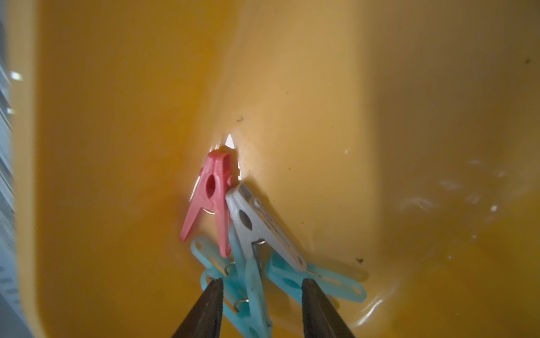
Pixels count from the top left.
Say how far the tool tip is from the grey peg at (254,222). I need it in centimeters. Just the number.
3.0

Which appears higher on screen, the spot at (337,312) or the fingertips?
the fingertips

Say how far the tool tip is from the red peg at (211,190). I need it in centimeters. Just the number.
5.3

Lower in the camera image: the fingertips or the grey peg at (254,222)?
the fingertips

